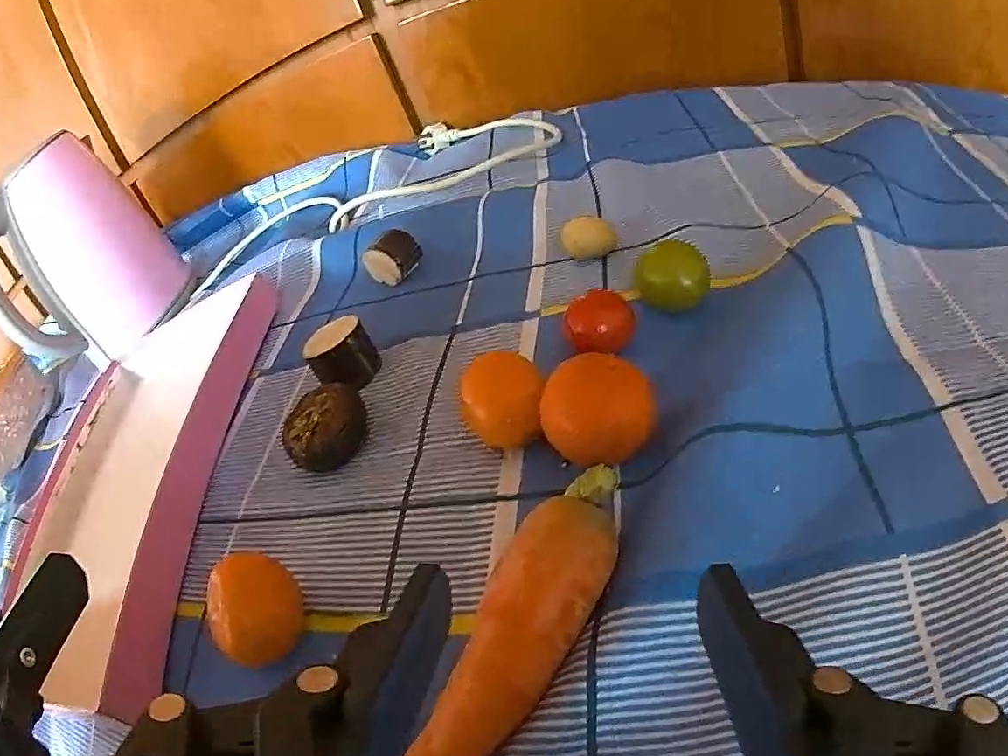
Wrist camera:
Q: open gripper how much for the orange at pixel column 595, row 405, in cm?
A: 3.8 cm or so.
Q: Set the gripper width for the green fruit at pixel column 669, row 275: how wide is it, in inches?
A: Around 1.3 in across.
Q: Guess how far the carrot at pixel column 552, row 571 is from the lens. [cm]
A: 14.2 cm, roughly.
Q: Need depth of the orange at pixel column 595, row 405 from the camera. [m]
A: It's 0.170 m away.
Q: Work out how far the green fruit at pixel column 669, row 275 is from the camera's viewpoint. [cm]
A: It's roughly 21.9 cm from the lens.
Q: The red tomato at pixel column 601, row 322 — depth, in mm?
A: Depth: 214 mm.
